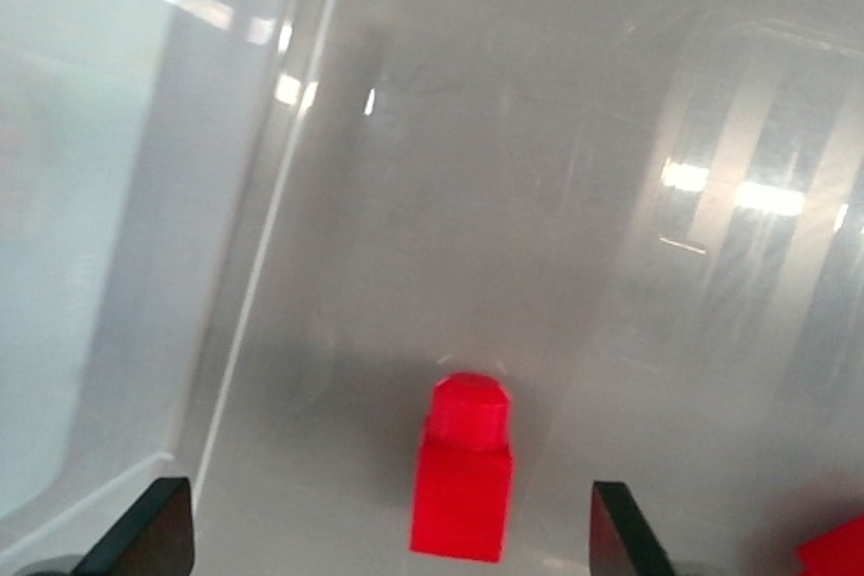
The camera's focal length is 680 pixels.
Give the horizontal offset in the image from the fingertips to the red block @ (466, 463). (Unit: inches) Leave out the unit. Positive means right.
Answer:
+0.8
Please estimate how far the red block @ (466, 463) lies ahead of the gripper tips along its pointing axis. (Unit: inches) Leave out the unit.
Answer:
2.1
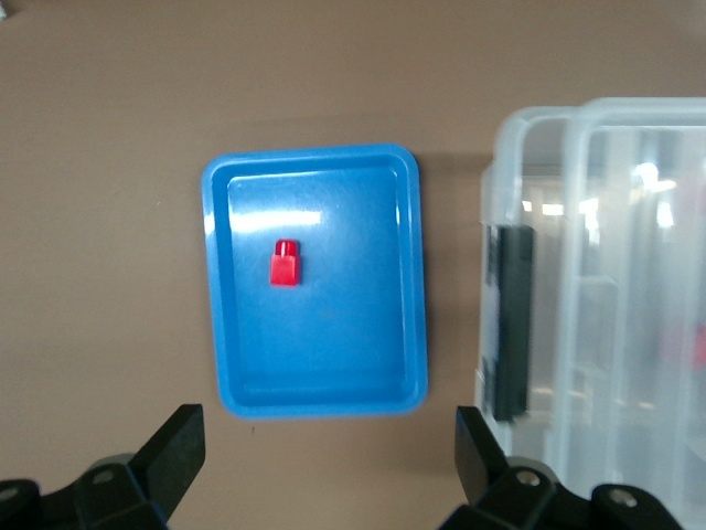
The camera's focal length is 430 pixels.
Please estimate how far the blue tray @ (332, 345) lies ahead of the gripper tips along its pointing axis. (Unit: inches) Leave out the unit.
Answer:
15.4
